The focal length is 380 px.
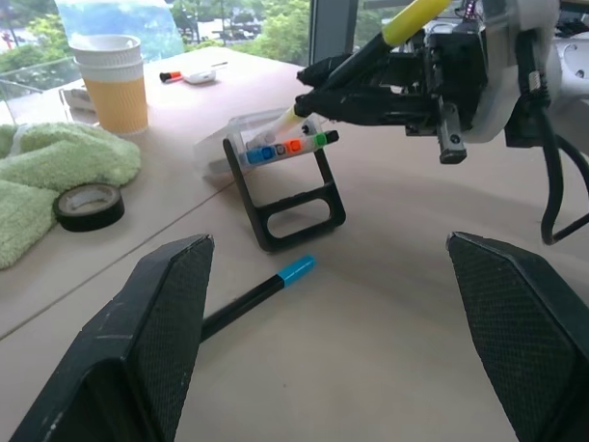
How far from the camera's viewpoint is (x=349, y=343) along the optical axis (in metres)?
0.223

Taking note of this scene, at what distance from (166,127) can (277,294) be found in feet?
0.988

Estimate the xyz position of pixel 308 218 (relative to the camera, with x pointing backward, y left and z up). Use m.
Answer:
(-0.324, -0.012, 0.002)

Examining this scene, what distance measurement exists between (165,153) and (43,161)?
0.122m

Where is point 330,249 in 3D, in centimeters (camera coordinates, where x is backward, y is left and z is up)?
(-29.3, -2.7, -2.2)

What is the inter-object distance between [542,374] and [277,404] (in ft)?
0.499

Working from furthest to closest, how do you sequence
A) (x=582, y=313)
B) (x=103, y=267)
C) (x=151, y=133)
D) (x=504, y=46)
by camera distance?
1. (x=151, y=133)
2. (x=103, y=267)
3. (x=504, y=46)
4. (x=582, y=313)

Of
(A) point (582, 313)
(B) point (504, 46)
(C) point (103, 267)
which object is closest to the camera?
(A) point (582, 313)

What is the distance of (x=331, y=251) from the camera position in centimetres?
29.1

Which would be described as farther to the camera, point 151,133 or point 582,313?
point 151,133

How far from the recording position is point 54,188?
0.313 m

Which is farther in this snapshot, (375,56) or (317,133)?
(317,133)

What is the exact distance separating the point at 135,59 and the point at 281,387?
0.371 metres

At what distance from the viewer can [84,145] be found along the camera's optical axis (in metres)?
0.334

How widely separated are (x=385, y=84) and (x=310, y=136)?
0.223 ft

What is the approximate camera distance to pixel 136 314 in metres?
0.063

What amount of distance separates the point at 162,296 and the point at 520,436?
0.236 ft

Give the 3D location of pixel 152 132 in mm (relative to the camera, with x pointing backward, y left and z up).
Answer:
(-451, 168, 105)

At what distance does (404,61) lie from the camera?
0.217m

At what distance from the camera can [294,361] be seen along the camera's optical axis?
0.212 metres

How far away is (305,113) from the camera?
0.234m

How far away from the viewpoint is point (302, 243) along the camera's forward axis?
0.298m
